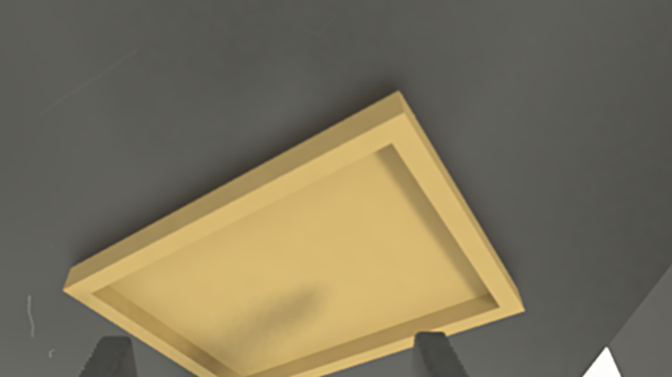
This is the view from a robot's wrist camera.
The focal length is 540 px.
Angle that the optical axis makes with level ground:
49°
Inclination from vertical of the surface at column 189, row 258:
90°
